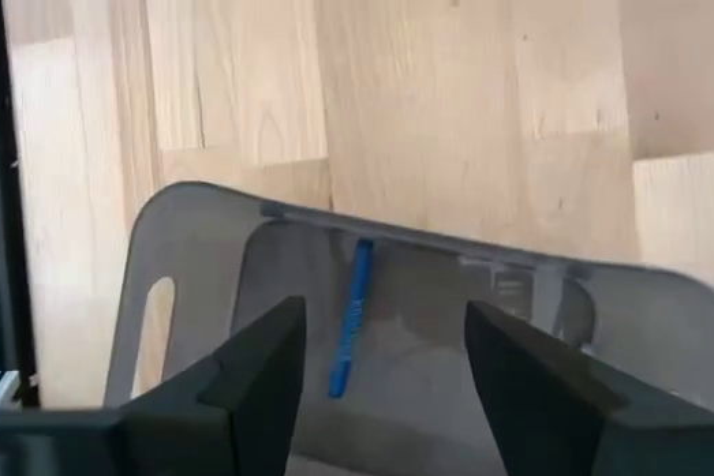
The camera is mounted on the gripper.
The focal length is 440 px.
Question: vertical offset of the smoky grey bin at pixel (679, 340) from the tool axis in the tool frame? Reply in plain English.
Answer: The up/down offset of the smoky grey bin at pixel (679, 340) from the tool axis, in the gripper's frame, is 2 centimetres down.

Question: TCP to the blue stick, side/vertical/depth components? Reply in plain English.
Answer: 1 centimetre to the left, 6 centimetres down and 9 centimetres forward to get there.

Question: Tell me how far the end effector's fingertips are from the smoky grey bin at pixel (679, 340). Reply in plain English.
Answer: Distance is 10 centimetres.

